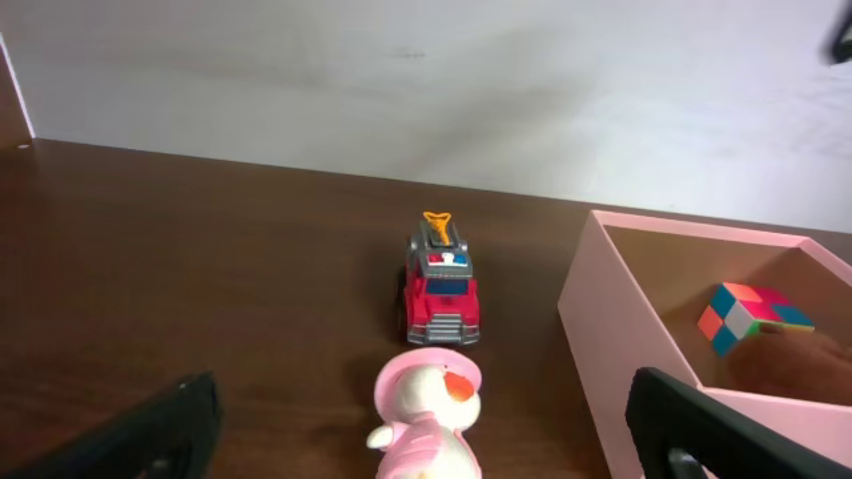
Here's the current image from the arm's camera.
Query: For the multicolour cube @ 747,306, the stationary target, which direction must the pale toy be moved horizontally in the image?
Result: Right
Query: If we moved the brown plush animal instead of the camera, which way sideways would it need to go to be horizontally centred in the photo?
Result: Left
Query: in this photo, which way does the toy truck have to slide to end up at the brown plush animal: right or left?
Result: Right
